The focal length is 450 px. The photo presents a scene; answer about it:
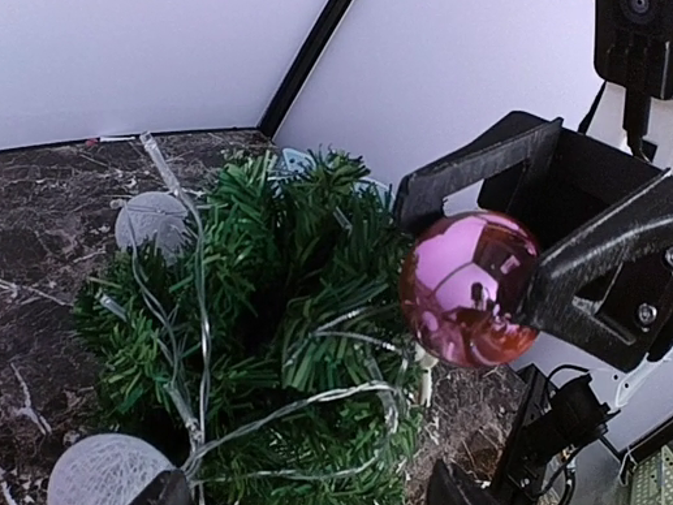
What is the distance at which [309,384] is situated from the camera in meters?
0.138

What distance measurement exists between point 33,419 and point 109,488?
239 mm

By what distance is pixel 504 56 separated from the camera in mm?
675

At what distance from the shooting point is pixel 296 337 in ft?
0.470

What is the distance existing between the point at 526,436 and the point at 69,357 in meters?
0.588

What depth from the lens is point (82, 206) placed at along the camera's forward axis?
0.468 metres

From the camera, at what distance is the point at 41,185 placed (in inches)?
17.74

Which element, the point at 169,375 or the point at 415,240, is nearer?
the point at 415,240

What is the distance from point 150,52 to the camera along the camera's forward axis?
0.573 meters

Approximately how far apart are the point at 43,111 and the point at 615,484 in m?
1.098

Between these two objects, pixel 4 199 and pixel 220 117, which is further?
pixel 220 117

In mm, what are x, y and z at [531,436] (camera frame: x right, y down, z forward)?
(283, 260, 563)

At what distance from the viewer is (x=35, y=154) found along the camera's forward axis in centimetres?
47.9

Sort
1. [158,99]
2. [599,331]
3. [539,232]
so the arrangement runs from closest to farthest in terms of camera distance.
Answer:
[599,331]
[539,232]
[158,99]

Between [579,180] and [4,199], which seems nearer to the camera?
[579,180]

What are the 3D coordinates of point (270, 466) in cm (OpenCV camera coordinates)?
(-2.4, 8.0, 15.2)

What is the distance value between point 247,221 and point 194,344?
0.053 meters

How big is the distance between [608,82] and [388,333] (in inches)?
5.19

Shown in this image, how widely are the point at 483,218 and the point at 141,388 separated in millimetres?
132

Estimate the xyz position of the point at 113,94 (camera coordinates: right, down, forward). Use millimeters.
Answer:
(-325, -236, 574)

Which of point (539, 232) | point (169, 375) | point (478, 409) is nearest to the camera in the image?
point (169, 375)

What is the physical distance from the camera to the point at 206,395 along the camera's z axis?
14.2 cm

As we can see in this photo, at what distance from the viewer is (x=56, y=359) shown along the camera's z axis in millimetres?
324
